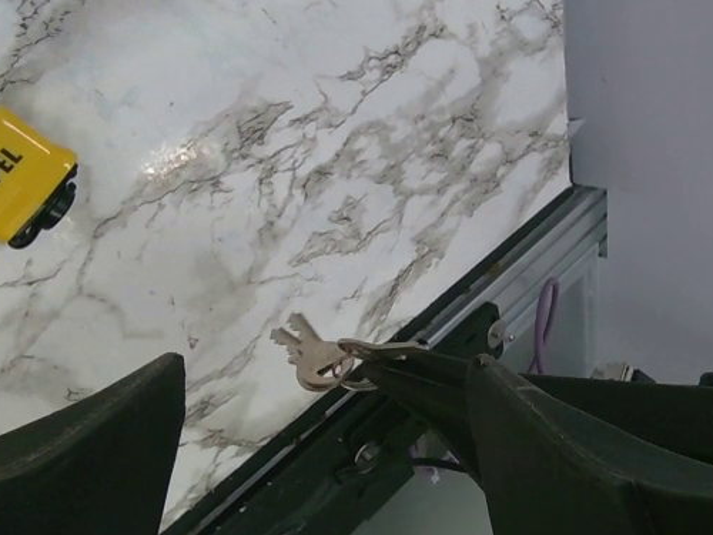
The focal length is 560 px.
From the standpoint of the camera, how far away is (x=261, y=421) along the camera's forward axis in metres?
0.39

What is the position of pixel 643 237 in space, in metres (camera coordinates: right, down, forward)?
(0.319, -0.033, 0.622)

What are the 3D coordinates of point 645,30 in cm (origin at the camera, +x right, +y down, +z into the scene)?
(25.5, -20.9, 50.2)

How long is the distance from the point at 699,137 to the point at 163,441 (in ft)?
1.83

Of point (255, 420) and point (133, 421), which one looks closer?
point (133, 421)

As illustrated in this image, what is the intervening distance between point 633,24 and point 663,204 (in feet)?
0.60

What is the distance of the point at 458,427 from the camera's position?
16.9cm

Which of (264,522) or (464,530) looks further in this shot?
(464,530)

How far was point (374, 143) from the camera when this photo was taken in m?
0.39

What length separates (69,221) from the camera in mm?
271

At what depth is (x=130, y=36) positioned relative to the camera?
26.8 cm

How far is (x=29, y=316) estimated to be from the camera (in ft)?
0.89

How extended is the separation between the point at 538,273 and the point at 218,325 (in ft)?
1.22

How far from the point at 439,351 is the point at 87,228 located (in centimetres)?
32.0

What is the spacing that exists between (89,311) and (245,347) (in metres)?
0.10

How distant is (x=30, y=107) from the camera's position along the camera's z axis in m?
0.25

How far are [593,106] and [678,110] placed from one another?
8.1cm

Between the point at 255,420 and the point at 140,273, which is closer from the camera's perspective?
the point at 140,273

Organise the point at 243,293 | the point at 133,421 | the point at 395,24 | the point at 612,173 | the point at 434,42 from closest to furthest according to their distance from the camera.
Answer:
the point at 133,421 < the point at 243,293 < the point at 395,24 < the point at 434,42 < the point at 612,173

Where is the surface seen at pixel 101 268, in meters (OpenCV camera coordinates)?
(-0.132, 0.001, 0.287)

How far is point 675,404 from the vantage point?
0.469ft

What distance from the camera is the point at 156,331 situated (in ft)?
1.04

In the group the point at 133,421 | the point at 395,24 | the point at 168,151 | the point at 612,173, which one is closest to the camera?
the point at 133,421
